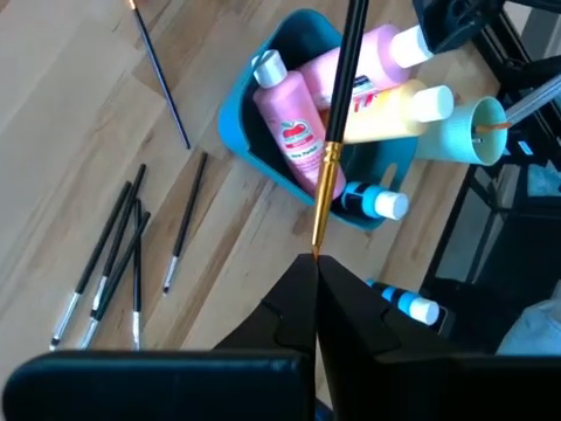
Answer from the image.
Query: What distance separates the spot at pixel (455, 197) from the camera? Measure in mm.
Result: about 608 millimetres
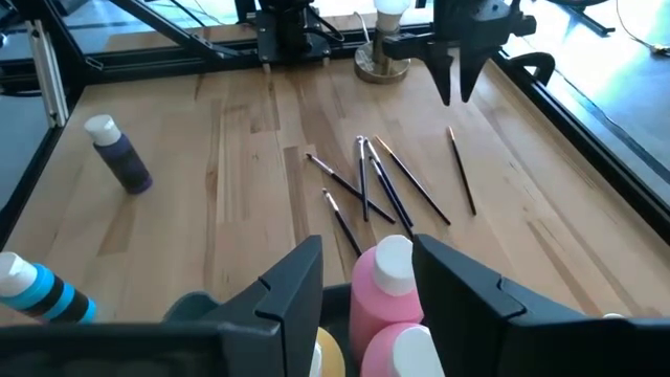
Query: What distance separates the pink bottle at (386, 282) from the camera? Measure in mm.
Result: about 177 millimetres
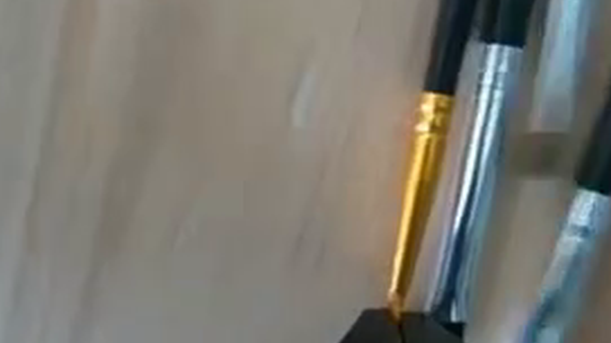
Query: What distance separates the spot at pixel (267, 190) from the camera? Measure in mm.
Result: about 100 millimetres
